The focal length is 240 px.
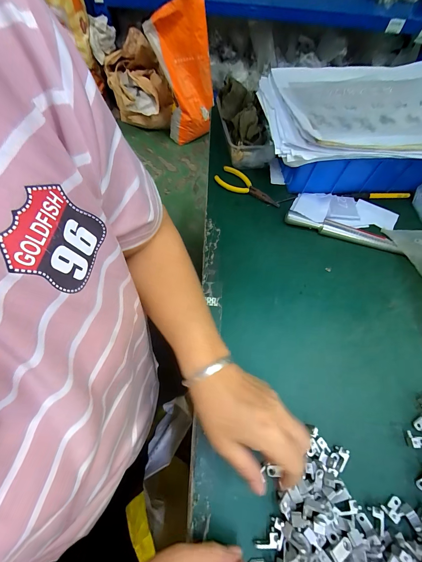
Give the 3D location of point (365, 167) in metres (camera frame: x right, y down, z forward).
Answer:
(0.251, -0.184, 0.397)

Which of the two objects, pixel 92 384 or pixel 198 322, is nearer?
pixel 92 384

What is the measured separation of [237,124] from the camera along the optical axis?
1.479ft

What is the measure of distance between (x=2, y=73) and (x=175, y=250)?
190 mm

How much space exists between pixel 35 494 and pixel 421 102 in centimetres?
69.1

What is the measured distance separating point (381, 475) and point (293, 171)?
449mm

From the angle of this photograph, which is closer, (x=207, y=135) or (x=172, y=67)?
(x=207, y=135)

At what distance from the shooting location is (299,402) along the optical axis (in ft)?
0.949

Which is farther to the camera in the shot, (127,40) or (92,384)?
(127,40)

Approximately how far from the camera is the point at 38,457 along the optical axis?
17.2cm

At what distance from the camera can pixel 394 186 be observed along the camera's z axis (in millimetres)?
443

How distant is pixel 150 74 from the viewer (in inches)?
74.71

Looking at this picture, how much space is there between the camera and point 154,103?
172.5cm

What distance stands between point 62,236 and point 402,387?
0.409 meters

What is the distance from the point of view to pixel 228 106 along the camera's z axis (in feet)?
1.484

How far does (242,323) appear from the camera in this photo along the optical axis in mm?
333

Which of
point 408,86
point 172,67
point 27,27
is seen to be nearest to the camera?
point 27,27

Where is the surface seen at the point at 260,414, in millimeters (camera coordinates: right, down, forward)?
(42, 114, 209)

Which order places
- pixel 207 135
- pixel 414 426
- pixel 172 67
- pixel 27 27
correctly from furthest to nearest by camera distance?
1. pixel 172 67
2. pixel 207 135
3. pixel 414 426
4. pixel 27 27

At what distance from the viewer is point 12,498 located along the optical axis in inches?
6.24

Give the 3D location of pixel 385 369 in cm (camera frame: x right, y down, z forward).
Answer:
(22.8, 11.6, 32.0)

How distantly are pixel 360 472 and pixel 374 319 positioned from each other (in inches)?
7.33

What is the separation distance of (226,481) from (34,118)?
34.1 cm
